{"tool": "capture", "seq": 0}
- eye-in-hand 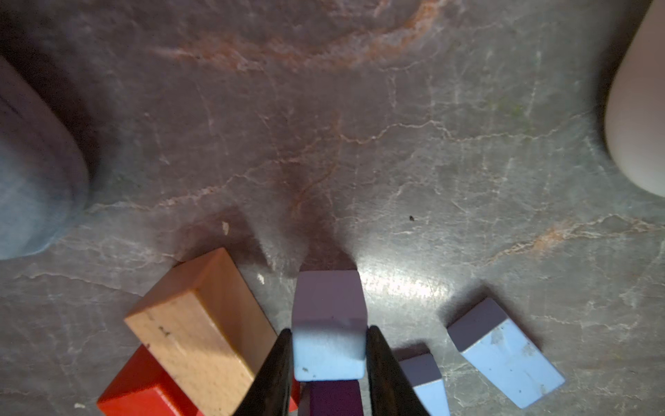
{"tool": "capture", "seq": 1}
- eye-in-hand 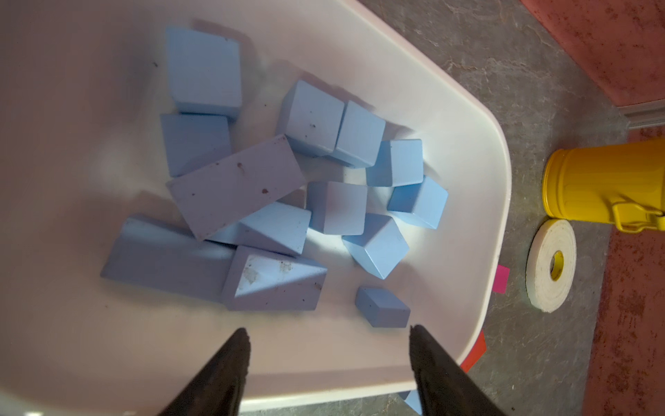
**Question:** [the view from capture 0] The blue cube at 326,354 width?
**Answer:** 2.9cm

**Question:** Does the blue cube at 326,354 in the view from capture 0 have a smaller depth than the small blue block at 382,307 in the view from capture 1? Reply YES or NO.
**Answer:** YES

